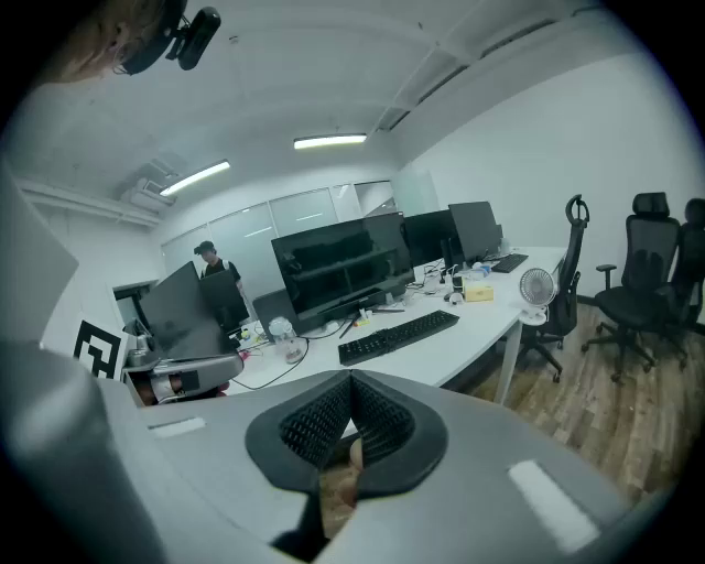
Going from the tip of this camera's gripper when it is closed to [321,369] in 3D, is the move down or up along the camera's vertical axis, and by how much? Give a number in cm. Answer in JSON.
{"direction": "down", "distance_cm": 22.7}

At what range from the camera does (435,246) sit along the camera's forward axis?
3.917ft

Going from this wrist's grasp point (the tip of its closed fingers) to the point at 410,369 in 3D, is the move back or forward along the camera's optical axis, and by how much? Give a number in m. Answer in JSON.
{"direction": "forward", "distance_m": 0.306}

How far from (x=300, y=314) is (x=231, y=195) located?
303.4cm

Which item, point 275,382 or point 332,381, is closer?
point 332,381

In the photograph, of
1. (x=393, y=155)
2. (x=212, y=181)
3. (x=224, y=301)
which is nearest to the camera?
(x=224, y=301)

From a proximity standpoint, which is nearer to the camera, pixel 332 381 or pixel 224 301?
pixel 332 381

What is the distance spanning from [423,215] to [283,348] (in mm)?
1240

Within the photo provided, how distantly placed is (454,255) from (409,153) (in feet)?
10.063

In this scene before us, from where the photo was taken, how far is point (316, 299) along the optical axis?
2.257 ft

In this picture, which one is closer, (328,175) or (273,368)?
(273,368)

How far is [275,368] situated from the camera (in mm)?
567

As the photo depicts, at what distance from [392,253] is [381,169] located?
11.084 feet

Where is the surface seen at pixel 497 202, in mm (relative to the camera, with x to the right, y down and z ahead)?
(1980, -1141, 1708)

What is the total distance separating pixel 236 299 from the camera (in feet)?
3.388

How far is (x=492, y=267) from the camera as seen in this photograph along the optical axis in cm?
88.0

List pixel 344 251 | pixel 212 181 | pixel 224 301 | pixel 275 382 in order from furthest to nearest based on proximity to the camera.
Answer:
pixel 212 181
pixel 224 301
pixel 344 251
pixel 275 382

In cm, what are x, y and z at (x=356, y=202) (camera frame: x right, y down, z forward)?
(7.5, -167.1, 313.0)

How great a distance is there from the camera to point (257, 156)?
2292 mm

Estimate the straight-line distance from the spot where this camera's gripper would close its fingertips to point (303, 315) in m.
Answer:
0.612

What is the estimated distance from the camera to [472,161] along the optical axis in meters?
1.800

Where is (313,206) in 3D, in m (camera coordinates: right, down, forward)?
(-0.731, -1.472, 2.890)

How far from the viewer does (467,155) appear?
71.64 inches

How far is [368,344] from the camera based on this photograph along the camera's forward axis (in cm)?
55.0

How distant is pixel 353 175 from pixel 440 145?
1716 mm

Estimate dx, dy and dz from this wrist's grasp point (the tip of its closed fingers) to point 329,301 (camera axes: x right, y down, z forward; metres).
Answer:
(-0.091, 0.016, 0.602)

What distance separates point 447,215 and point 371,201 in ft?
7.934
